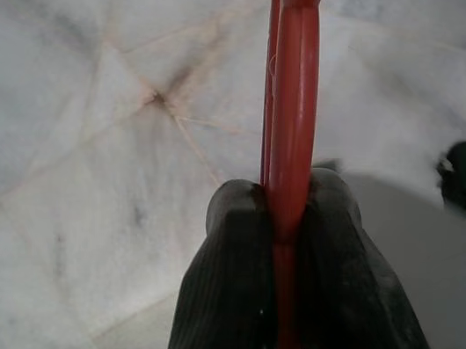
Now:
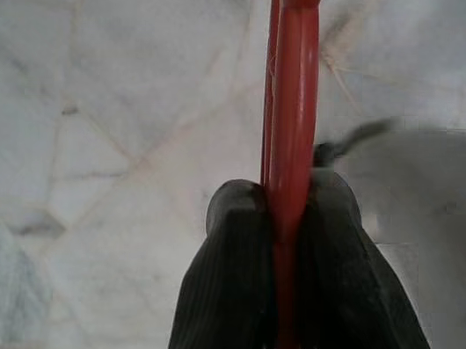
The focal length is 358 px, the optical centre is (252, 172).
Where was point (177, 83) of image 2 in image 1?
[29, 128]
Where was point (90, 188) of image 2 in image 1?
out of view
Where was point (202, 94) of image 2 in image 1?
[54, 139]
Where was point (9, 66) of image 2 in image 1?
out of view
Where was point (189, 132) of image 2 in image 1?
[42, 176]
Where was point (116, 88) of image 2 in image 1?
out of view
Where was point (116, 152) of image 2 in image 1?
out of view
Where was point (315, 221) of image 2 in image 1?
on the gripper
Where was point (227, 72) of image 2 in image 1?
[77, 119]
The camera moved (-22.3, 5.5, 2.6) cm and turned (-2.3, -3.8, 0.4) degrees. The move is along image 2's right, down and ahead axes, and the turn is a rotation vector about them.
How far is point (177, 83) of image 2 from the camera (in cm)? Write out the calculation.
Same point in image 1: (29, 128)
Lens distortion: small
Without the rotation = (29, 128) rotated by (2.3, 3.8, -0.4) degrees = (59, 117)
Parallax in x = 59 - 177 = -118 px
Pixels from centre = 59 - 252 = -193 px
Depth = (focal length · move right - pixels from centre · move ahead) / parallax = (358 · (-22.3) - (-193) · 2.6) / (-118) = (-7983.4 - (-501.8)) / (-118) = -7481.6 / (-118) = 63.4 cm
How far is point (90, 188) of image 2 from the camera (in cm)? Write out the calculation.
Same point in image 1: out of view, so can't triangulate
Depth by eye ≈ 67.6 cm
